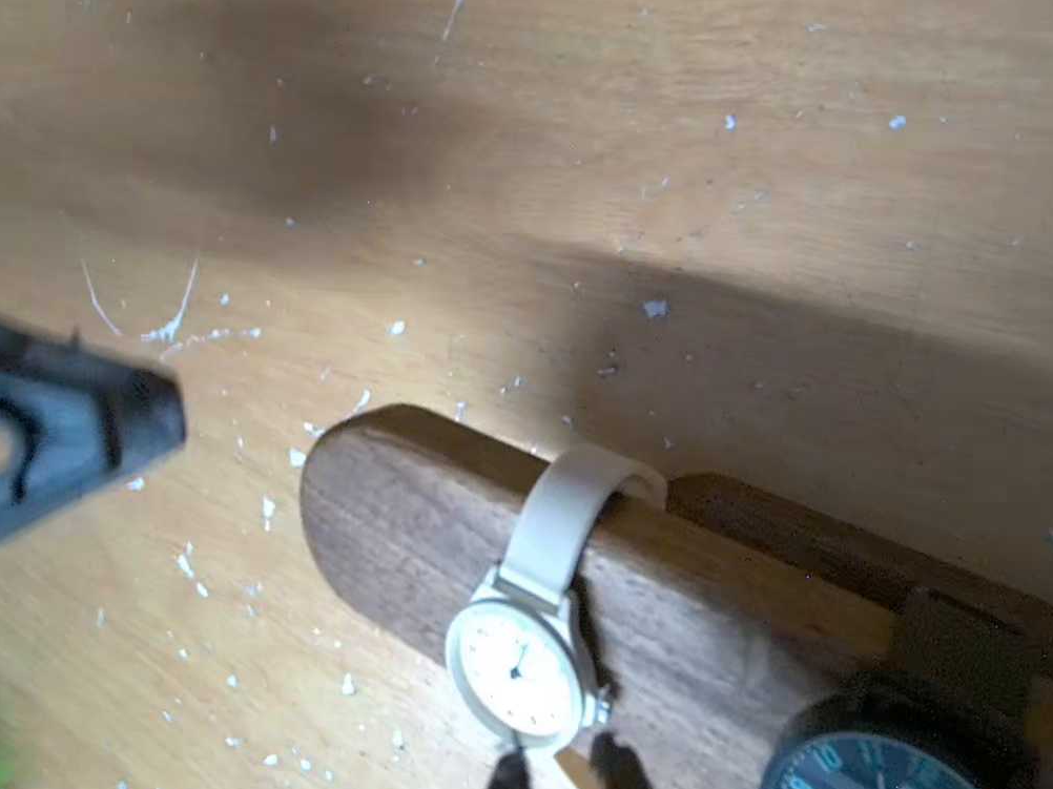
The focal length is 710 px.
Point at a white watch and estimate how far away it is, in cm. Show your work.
Pixel: (518, 658)
Endpoints: (501, 736), (594, 447)
Span in pixels = sqrt((594 - 501)^2 + (736 - 447)^2) = 304 px
Physical span ≈ 5.8 cm
Depth = focal length * physical span / span in pixels = 710 * 5.8 / 304 = 13.5 cm
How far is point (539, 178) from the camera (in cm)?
24.2
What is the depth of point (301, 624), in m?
0.284
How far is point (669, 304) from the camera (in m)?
0.219
